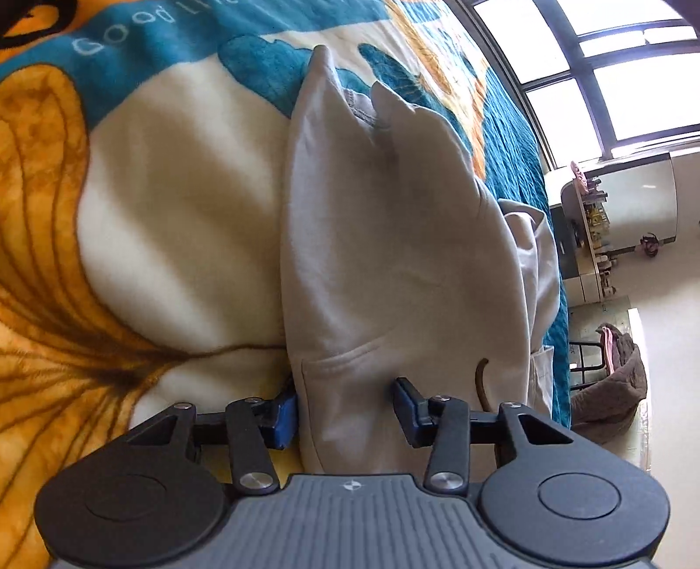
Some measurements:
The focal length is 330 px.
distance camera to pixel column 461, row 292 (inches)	6.5
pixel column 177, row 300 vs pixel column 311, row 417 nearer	pixel column 177, row 300
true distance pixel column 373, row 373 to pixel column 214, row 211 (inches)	3.7
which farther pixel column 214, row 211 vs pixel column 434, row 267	pixel column 434, row 267
